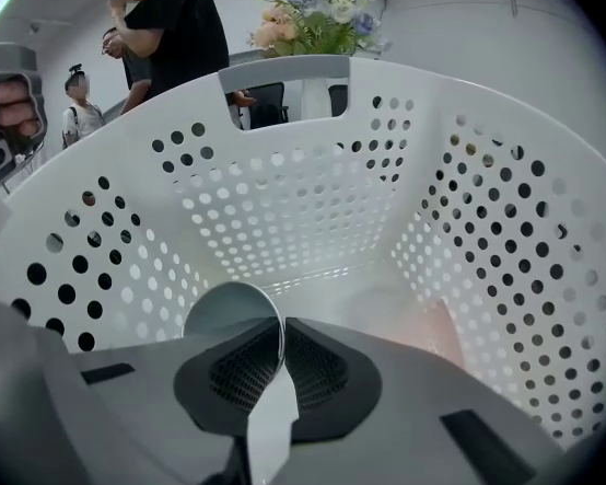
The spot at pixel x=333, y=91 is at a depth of 105.3 cm.
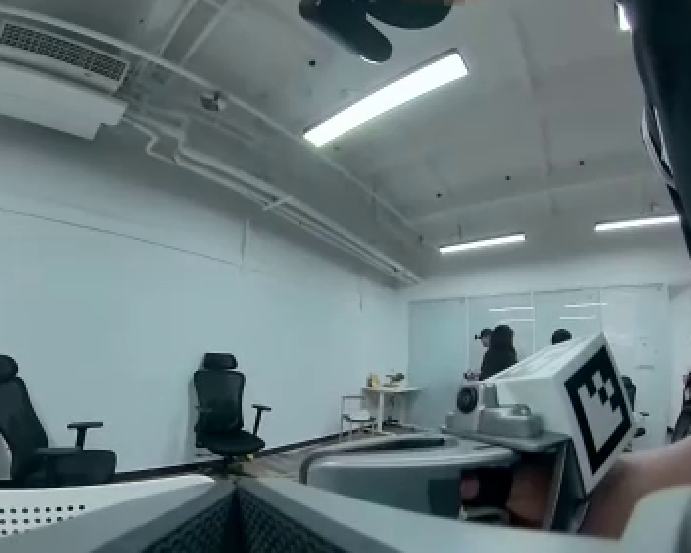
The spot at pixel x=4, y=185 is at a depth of 128.8 cm.
